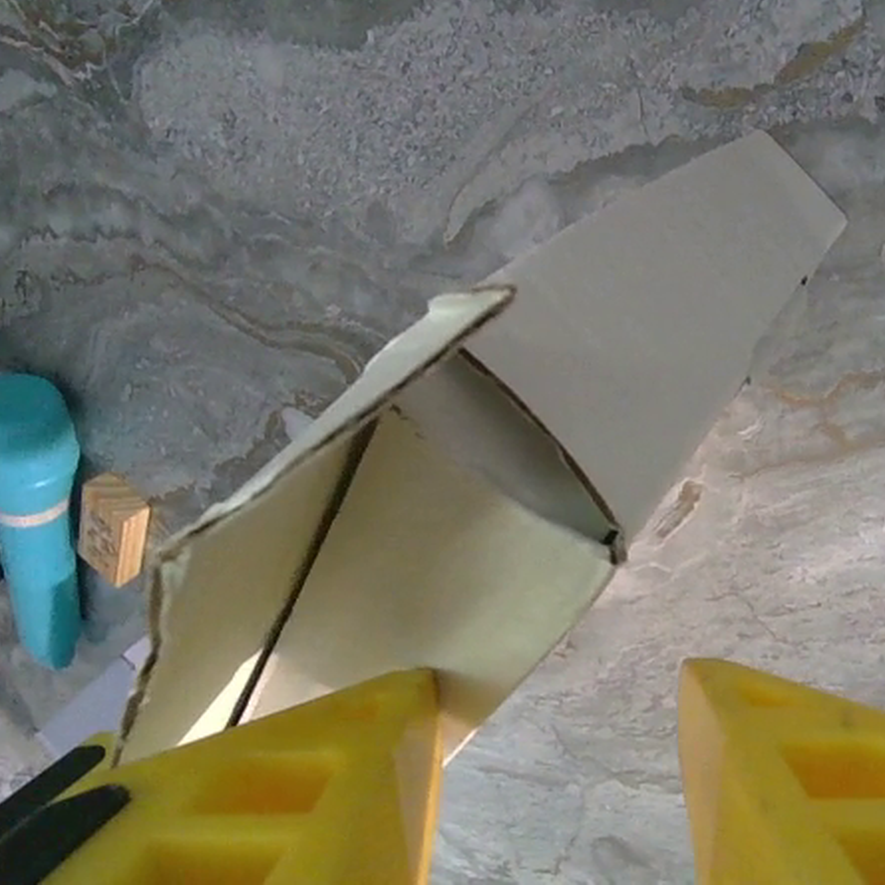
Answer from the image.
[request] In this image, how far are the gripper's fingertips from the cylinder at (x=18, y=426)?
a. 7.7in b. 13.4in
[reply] b
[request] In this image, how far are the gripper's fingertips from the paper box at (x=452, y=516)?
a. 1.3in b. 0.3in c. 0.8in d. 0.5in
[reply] a
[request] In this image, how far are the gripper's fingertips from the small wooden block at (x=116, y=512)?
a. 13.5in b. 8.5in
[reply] a
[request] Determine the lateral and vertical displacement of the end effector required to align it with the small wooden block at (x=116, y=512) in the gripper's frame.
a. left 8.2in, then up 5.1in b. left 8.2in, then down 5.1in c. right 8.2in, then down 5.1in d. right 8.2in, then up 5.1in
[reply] b
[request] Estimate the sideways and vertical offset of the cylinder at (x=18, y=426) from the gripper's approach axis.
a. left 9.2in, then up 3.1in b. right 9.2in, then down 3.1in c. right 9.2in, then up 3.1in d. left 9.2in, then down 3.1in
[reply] d
